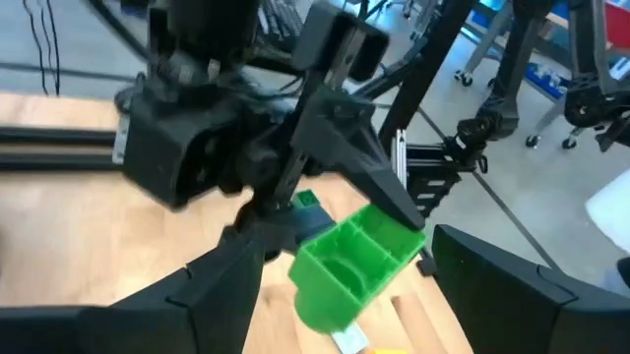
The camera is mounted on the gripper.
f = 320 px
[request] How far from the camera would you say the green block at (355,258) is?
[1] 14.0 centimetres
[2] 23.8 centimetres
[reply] [1]
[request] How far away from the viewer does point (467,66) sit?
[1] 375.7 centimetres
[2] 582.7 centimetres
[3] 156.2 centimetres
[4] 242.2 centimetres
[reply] [1]
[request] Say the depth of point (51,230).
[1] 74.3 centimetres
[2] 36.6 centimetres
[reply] [2]
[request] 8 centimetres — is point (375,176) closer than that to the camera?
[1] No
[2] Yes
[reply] [1]
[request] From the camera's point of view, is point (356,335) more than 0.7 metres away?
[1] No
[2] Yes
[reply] [1]
